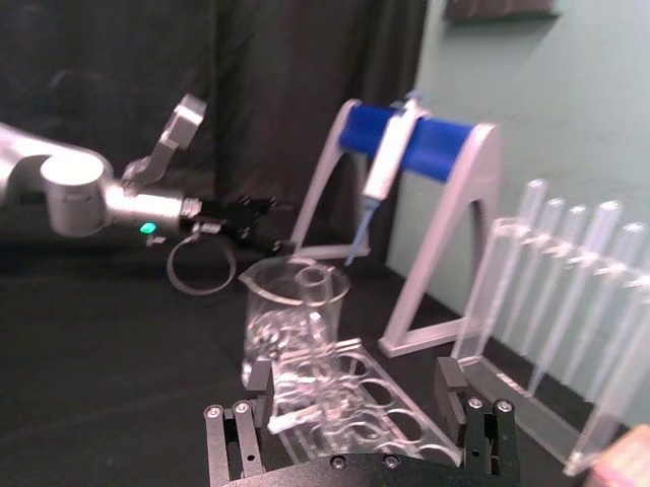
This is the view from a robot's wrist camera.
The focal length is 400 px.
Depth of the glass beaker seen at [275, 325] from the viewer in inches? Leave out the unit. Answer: 13.4
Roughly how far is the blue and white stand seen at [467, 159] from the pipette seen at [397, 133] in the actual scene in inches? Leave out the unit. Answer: 4.2
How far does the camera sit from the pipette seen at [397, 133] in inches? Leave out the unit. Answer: 19.4
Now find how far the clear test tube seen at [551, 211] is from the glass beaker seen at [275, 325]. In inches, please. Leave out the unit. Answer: 10.8
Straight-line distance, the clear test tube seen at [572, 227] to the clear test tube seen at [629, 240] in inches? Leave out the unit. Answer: 1.8
